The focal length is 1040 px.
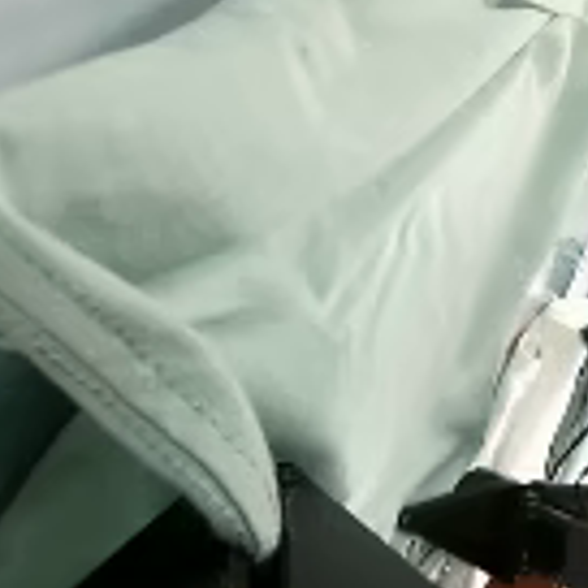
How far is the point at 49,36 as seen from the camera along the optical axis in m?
0.19

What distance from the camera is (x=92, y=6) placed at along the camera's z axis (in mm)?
193

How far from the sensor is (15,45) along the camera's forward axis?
0.18m

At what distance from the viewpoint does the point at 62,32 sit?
0.19 meters

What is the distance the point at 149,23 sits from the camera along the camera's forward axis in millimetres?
210

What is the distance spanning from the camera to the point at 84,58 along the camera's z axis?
0.640ft
